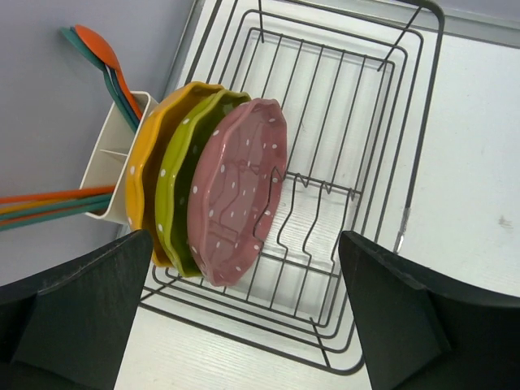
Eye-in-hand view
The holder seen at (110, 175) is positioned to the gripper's left.
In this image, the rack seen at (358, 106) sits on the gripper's right.
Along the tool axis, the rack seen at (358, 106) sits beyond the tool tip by 30 cm.
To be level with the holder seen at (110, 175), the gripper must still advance 14 cm.
